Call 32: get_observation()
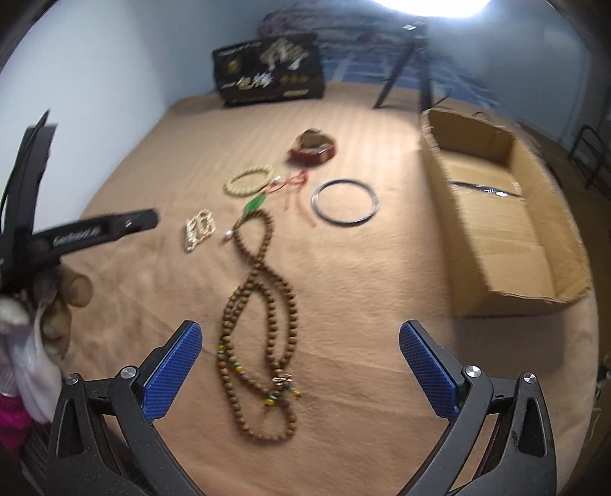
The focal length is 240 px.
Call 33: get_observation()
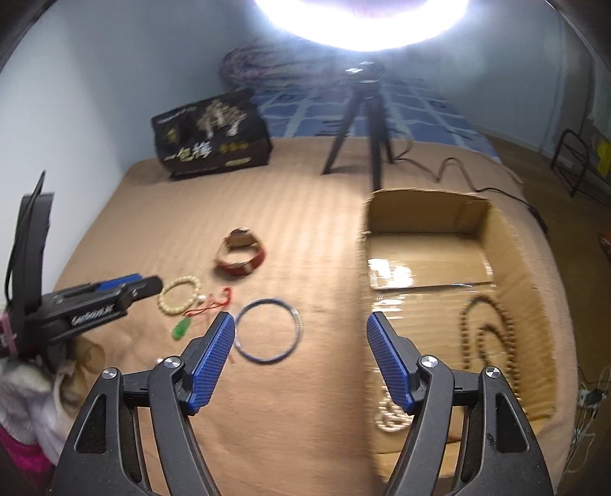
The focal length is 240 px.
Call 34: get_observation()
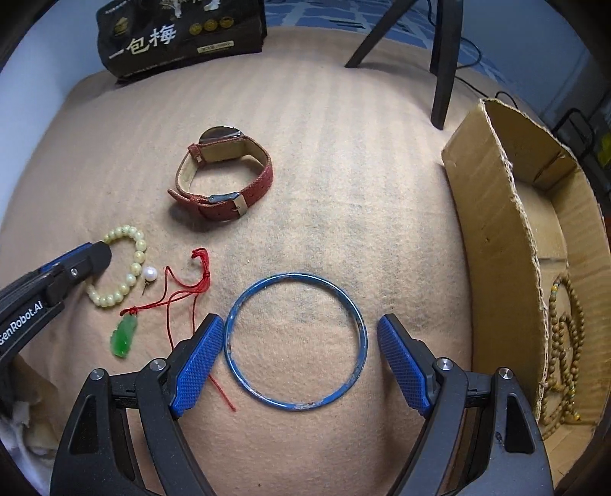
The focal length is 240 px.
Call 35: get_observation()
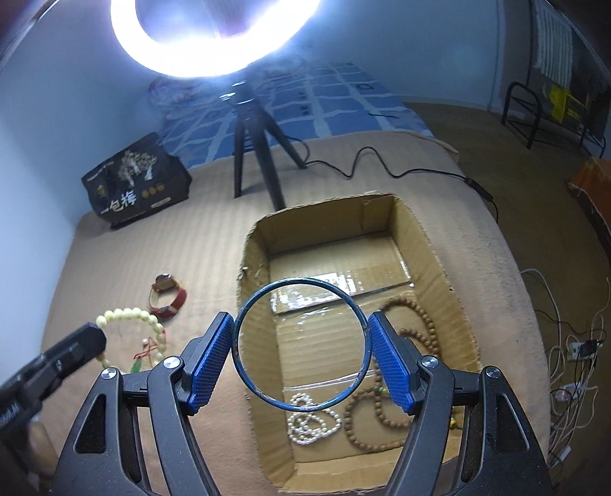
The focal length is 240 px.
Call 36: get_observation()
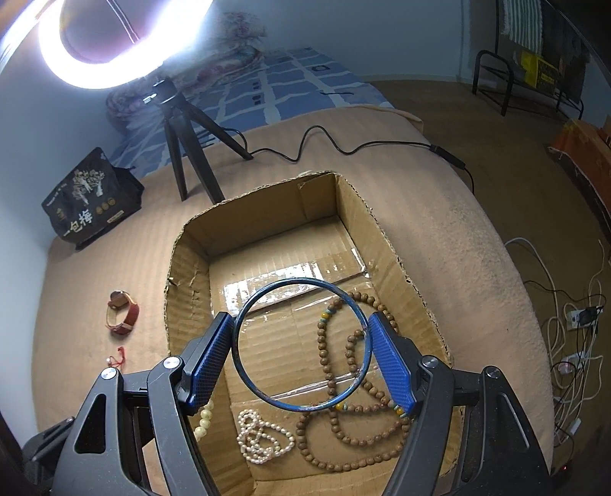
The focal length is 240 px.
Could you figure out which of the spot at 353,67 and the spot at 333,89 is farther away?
The spot at 353,67
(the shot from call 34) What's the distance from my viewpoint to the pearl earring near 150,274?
11.4 centimeters
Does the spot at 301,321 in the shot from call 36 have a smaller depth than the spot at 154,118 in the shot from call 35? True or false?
True
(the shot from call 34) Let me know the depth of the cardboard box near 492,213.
8.4 centimeters
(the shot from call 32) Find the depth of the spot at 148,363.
6.8 centimeters
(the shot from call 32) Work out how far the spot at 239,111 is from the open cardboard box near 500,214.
50.4 centimeters
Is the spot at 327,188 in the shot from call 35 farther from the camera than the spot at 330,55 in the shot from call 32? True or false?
False
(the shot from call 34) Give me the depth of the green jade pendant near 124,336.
10.4 centimeters
